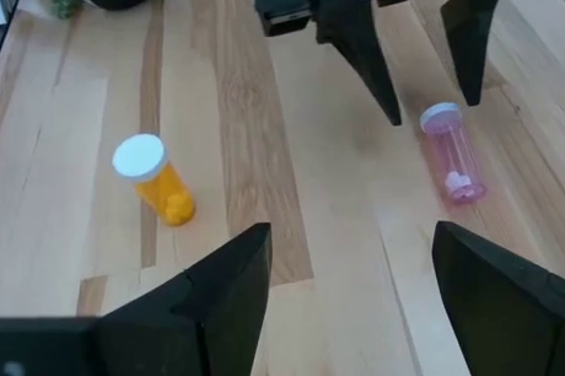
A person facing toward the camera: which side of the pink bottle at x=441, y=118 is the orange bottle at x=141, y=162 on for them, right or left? right
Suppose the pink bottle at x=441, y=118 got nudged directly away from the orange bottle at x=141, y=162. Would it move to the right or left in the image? right
